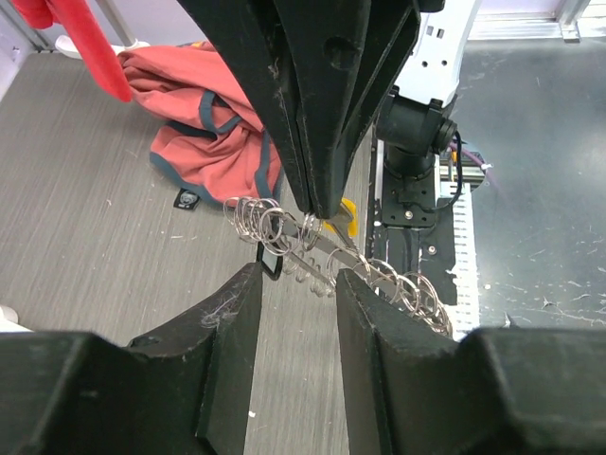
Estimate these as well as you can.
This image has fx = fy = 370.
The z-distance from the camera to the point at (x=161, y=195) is 22 in.
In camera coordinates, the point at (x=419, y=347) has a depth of 3 in.
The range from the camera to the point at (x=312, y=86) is 4 in.
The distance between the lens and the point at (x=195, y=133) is 22 in.
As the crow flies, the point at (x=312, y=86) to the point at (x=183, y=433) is 3 in.
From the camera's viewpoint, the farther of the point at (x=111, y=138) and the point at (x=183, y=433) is the point at (x=111, y=138).
